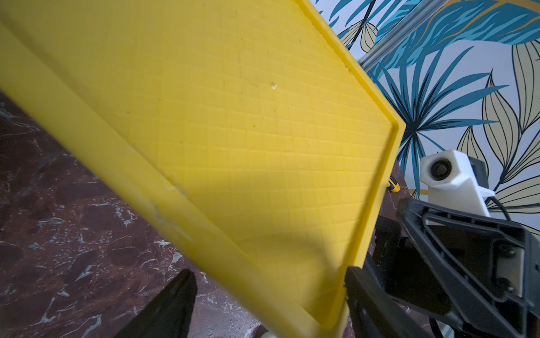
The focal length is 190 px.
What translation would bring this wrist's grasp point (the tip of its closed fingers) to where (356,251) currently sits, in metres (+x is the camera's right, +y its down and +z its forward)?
(0.048, -0.007, 0.010)

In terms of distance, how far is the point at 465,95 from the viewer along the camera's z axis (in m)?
0.480

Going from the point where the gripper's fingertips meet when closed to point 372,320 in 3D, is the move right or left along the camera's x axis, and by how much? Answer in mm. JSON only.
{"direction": "right", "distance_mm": 39}

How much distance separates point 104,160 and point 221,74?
63 millimetres

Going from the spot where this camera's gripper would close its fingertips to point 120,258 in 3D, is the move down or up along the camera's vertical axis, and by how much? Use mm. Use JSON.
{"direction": "down", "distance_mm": 53}

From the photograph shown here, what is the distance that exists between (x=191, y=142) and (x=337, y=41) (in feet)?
0.466

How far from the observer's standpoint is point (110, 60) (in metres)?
0.075

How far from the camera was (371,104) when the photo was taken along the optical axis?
0.524 ft

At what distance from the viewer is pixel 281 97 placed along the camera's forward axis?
0.375ft

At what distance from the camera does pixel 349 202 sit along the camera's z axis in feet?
0.380

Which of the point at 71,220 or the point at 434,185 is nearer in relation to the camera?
the point at 434,185

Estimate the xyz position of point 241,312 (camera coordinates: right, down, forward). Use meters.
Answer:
(-0.041, 0.196, 0.274)

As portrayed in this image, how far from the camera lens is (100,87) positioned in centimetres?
7.2

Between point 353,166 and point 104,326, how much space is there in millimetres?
303

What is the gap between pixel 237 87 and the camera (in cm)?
10.2

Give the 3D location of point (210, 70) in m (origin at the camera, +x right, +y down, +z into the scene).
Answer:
(-0.030, -0.047, 0.096)

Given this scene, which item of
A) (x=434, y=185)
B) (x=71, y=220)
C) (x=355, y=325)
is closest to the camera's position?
(x=355, y=325)

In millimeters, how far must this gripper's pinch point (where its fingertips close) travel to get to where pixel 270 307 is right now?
20

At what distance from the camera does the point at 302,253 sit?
0.304ft

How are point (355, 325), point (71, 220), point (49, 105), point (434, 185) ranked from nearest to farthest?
point (49, 105) → point (355, 325) → point (434, 185) → point (71, 220)

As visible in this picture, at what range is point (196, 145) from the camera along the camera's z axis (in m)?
0.083

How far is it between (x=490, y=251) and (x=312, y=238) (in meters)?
0.125

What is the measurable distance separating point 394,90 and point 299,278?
28.31 inches

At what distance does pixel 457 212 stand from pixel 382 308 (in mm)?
102

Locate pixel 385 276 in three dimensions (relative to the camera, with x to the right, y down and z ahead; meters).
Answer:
(0.109, 0.096, 0.177)

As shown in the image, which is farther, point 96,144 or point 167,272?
point 167,272
